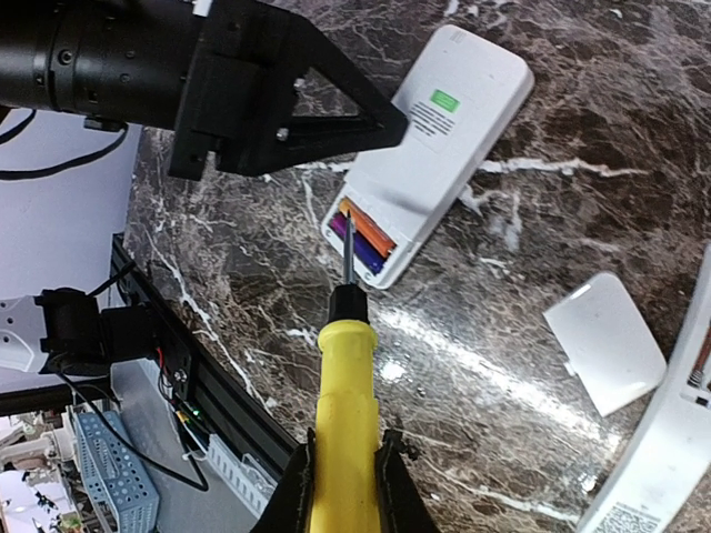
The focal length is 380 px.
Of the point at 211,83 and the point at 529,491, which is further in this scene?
the point at 529,491

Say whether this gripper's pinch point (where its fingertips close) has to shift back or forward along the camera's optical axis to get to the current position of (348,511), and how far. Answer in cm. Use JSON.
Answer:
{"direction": "back", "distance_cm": 3.0}

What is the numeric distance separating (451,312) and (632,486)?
122 mm

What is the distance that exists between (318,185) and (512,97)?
133 millimetres

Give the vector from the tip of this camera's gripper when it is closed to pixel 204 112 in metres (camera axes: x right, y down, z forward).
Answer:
(-0.045, -0.101, 0.015)

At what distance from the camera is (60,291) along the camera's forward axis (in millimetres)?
309

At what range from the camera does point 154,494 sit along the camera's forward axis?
18.90 inches

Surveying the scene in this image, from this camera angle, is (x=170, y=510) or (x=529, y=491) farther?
(x=170, y=510)

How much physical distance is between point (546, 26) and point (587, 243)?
107mm

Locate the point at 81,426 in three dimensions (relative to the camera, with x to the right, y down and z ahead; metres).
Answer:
(-0.443, 0.269, 0.496)

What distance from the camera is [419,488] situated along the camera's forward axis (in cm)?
19.8

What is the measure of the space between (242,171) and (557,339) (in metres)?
0.152

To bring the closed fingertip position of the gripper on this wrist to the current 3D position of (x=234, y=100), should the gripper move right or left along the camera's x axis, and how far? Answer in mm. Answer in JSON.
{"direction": "left", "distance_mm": 35}

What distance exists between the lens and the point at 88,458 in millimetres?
590

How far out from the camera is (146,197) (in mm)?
431

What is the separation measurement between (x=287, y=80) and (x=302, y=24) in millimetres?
22

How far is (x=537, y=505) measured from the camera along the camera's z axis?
0.500 ft

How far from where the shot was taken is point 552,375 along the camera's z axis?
15.2 cm

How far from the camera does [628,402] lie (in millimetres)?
121

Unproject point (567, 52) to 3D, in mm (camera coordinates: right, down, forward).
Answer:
(103, -99, 137)

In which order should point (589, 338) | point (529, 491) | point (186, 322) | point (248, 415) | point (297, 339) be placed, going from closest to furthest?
point (589, 338) → point (529, 491) → point (297, 339) → point (248, 415) → point (186, 322)

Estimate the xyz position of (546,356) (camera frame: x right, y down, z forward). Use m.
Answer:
(0.092, 0.041, 0.154)

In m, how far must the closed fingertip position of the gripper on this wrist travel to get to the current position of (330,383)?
0.022

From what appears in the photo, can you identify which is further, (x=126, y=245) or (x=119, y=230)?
(x=119, y=230)

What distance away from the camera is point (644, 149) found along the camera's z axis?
12.1cm

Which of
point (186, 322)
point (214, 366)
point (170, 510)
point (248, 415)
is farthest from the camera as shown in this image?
point (170, 510)

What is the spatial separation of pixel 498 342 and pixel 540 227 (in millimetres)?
58
